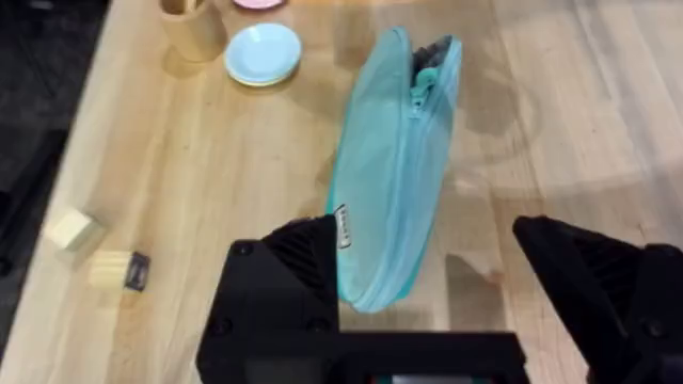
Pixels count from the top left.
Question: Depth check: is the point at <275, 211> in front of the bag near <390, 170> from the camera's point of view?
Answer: nope

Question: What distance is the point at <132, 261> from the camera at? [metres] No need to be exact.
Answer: That's 0.31 metres.

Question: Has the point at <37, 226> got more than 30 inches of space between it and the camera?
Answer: yep

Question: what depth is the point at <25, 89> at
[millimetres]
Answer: That's 1532 millimetres.

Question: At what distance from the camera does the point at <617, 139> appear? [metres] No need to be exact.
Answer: The depth is 0.36 metres.

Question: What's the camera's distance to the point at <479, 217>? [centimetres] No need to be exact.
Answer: It's 34 centimetres away.

